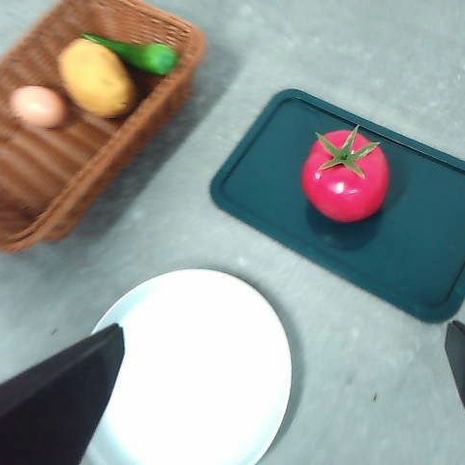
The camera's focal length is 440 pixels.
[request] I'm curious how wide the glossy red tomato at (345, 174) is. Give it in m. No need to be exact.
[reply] 0.08
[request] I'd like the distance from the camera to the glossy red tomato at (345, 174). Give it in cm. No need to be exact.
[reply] 37
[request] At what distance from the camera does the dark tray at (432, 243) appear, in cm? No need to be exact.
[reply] 41
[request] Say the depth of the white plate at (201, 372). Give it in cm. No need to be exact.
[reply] 38
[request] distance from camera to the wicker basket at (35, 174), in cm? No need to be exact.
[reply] 47
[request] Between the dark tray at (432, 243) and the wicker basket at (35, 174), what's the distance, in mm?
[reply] 418
